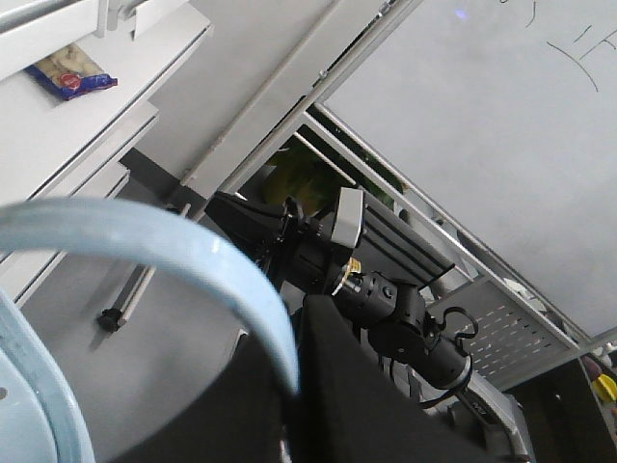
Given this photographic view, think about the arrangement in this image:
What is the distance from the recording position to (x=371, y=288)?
48.1 centimetres

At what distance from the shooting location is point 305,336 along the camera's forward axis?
0.104 m

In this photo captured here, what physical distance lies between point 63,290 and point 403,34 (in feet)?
3.253

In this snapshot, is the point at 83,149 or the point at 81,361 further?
the point at 81,361

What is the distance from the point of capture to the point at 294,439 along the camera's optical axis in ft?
0.289

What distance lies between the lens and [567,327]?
1.287 metres

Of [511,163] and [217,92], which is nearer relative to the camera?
[511,163]

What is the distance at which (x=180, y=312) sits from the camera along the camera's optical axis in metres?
1.397

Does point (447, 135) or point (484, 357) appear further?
point (484, 357)

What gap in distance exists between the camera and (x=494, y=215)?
115.3cm

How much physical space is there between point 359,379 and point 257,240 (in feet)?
1.294

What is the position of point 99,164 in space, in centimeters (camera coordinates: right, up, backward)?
(-43.0, 9.8, -103.3)

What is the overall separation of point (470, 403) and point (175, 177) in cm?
116.9

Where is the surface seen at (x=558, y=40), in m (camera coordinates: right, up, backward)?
(0.498, 0.328, -0.935)

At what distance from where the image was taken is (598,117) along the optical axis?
995 mm

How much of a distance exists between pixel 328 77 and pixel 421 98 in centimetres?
20.7

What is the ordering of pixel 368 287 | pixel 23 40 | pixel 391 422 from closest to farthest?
pixel 391 422, pixel 23 40, pixel 368 287

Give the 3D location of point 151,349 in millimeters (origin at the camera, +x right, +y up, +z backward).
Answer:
(-390, -366, -1265)

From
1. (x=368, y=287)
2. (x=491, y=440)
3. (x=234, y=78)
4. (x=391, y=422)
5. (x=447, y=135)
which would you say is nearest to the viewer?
(x=391, y=422)

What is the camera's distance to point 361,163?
3.759 feet

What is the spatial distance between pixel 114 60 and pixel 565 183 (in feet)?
3.167

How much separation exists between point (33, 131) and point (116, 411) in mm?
726

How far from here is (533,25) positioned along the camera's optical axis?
36.59 inches
